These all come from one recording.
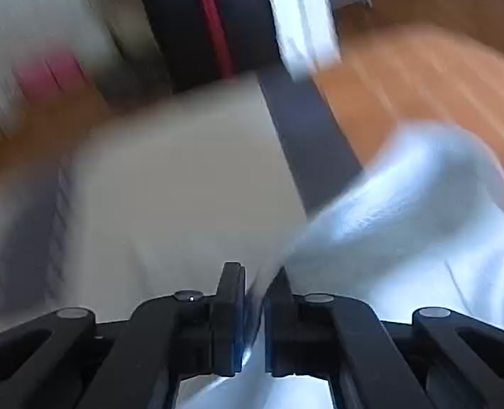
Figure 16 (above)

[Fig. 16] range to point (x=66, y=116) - 1332 millimeters
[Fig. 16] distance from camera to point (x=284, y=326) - 95 millimeters
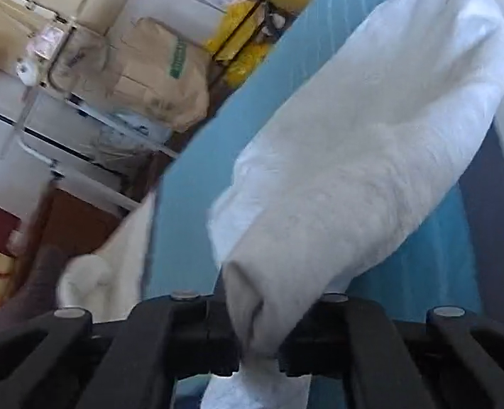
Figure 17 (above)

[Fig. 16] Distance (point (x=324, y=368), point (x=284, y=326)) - 11 millimeters
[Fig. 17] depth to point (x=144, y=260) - 721 millimeters
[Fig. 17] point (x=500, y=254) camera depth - 234 millimeters
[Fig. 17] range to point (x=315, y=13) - 536 millimeters
